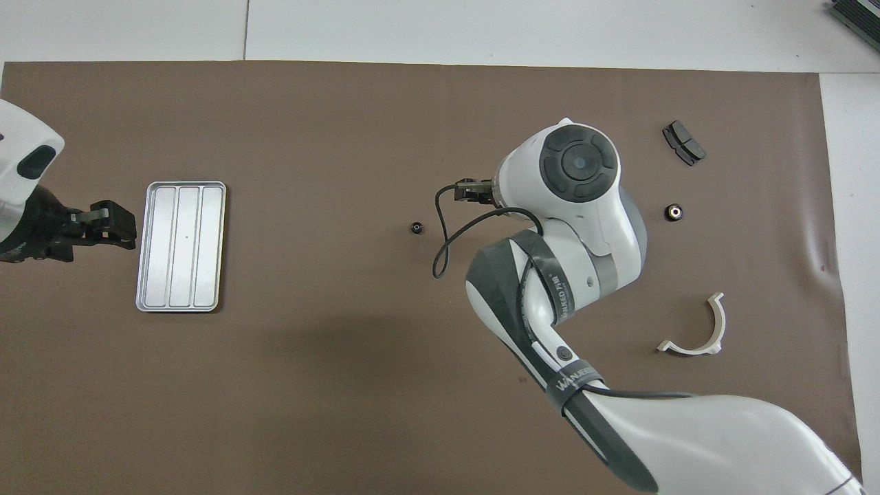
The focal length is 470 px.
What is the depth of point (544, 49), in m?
0.939
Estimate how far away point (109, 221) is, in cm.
47.2
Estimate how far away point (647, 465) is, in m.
0.358
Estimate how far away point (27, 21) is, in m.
0.943
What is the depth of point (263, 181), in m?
0.892
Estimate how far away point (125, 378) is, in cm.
82.8
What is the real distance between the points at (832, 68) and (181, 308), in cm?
133.3
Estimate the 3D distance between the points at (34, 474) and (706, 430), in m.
1.045
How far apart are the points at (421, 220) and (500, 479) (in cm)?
48.4
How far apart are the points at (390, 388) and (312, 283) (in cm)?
23.9
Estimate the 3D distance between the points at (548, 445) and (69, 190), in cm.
100.5
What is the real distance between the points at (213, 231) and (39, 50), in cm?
52.8
